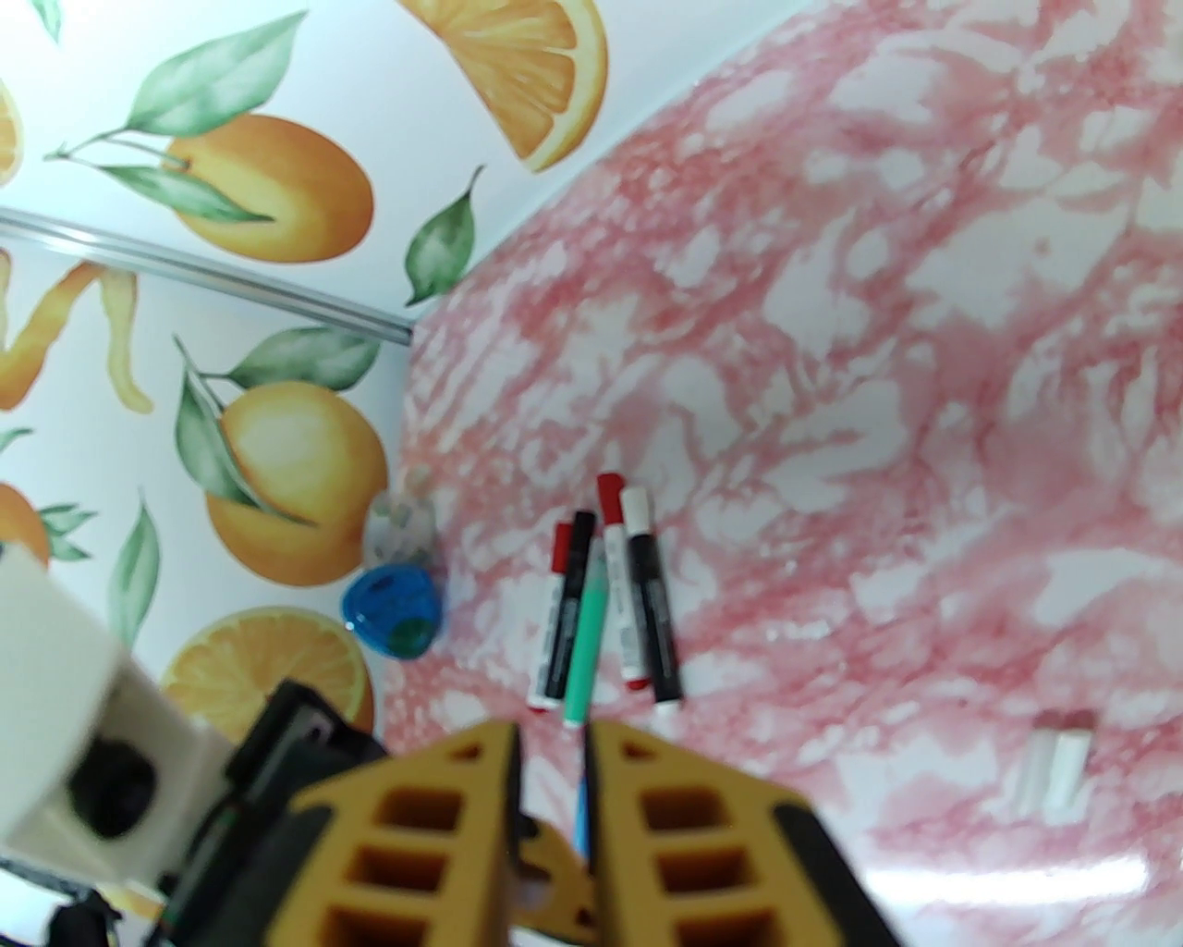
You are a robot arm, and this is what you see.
Hey, can you tell me if the blue container located at (392, 607) is narrower than 7.4 centimeters? Answer: no
Someone wants to drag the blue container located at (392, 607) to the white pen cap located at (634, 498). Do they drag it right or left in the picture? Answer: right
Can you tell whether the white pen cap located at (634, 498) is farther from the camera or closer to it than the blue container located at (392, 607)? Answer: closer
